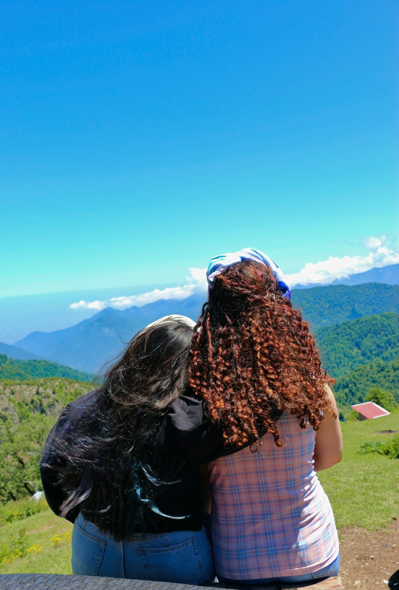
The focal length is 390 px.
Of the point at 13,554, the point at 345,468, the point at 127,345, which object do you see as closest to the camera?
the point at 127,345

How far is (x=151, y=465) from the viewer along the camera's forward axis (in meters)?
1.42

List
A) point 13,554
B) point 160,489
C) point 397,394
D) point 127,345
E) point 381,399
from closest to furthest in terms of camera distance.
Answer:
1. point 160,489
2. point 127,345
3. point 13,554
4. point 381,399
5. point 397,394

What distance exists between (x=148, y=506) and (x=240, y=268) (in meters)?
0.93

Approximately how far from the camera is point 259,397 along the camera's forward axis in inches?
53.5

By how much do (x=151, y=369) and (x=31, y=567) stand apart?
22.2 feet

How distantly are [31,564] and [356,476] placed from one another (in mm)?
6196

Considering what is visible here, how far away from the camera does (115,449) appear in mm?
1462

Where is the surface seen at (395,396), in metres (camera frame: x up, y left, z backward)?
(-18.08, -34.79, -70.00)

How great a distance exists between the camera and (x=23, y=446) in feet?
97.7

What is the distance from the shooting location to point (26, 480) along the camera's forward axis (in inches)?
1123

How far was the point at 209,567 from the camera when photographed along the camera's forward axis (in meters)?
1.49

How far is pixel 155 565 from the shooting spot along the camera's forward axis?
1.40 meters

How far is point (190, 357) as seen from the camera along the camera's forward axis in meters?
1.51

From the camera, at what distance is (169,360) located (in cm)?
156

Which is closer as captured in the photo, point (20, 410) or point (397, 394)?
point (20, 410)

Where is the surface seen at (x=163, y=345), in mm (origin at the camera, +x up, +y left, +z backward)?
(-204, 143, -1584)

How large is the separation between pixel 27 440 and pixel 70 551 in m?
27.0

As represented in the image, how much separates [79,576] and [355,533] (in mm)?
4570

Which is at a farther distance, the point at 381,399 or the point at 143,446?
the point at 381,399

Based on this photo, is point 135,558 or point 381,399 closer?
point 135,558

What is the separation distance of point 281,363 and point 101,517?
873mm

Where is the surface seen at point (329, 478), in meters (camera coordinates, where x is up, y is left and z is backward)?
(-3.86, -2.74, -8.33)
